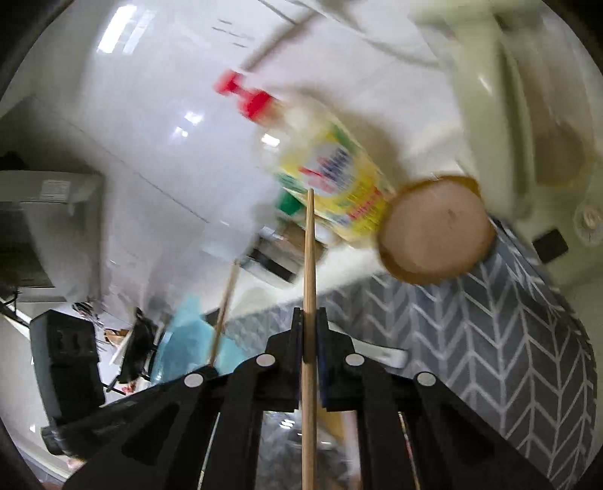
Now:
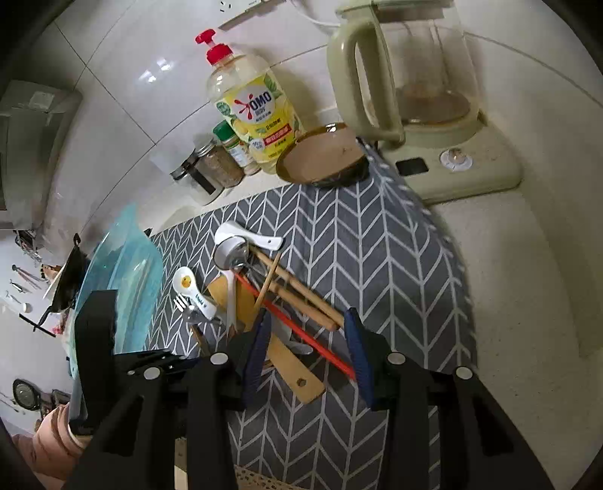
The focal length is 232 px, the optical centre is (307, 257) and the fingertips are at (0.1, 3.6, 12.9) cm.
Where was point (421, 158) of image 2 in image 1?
[556, 229]
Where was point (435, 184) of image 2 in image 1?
[574, 266]
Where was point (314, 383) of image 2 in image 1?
out of view
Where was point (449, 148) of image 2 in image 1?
[578, 207]
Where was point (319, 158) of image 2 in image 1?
[422, 228]
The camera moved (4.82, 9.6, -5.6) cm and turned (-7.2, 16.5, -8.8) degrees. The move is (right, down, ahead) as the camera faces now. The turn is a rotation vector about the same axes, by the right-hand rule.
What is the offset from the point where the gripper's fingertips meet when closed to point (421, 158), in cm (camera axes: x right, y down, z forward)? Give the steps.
Same point in image 1: (556, 229)
Lens distortion: too large to triangulate
Estimated depth ≈ 21.3 cm
Right of the camera ≈ 12.3 cm
Down from the camera ≈ -10.7 cm
Offset = (right, down, depth) - fingertips = (12.3, -10.7, 21.3) - (0.1, 3.6, 12.9) = (12.2, -14.3, 8.4) cm
Between the fingers? no
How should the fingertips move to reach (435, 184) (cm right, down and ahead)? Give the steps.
Same point in image 1: (574, 266)
Lens distortion: too large to triangulate
Estimated depth ≈ 19.7 cm
Right of the camera ≈ 12.6 cm
Down from the camera ≈ -7.2 cm
Offset = (right, down, depth) - fingertips = (12.6, -7.2, 19.7) - (0.1, 3.6, 12.9) = (12.5, -10.8, 6.8) cm
Between the fingers? no
